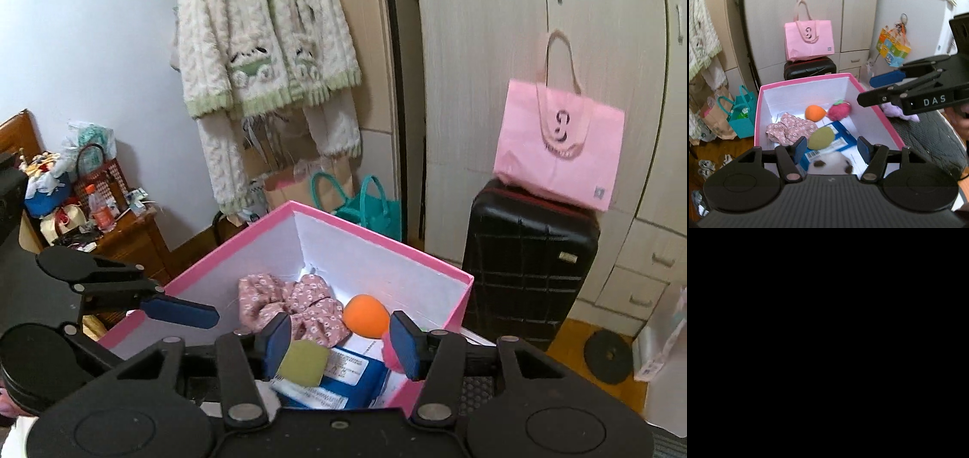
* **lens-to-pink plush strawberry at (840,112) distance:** 29.7 cm
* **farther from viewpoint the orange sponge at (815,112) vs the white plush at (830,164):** the orange sponge
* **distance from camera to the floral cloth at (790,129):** 24.8 cm
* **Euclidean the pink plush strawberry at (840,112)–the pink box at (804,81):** 10.6 cm
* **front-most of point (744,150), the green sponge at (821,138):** the green sponge at (821,138)
